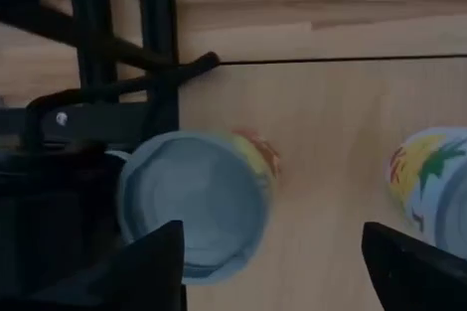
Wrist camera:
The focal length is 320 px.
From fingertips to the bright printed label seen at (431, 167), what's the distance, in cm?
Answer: 7.3 centimeters
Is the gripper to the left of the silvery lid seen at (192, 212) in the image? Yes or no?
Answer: no
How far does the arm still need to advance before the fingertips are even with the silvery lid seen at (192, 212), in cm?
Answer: 2.7 centimeters
